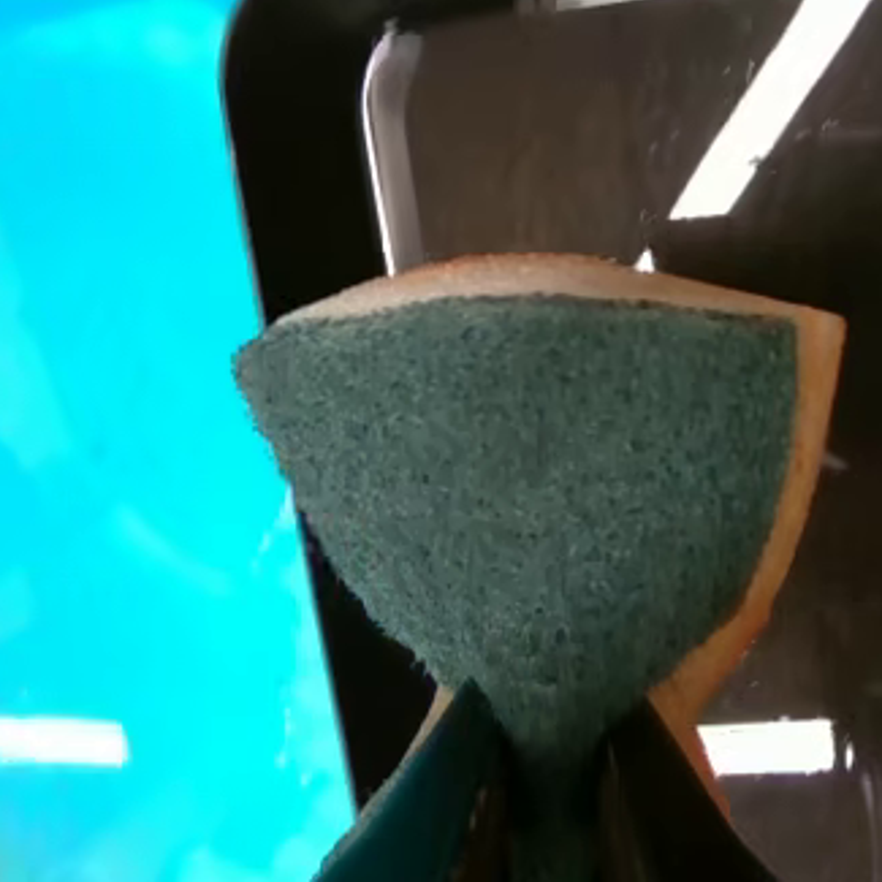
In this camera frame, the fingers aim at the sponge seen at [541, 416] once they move up.
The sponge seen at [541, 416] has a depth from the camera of 7.4 cm.
